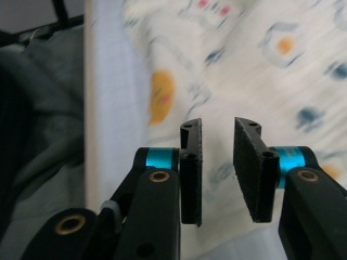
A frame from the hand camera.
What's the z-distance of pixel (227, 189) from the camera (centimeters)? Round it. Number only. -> 13
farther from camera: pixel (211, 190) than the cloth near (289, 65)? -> nope
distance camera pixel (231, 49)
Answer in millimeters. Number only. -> 184
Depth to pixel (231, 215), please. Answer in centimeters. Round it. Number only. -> 12
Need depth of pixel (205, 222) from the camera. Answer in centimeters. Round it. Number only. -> 12
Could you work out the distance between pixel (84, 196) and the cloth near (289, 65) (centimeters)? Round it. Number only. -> 23
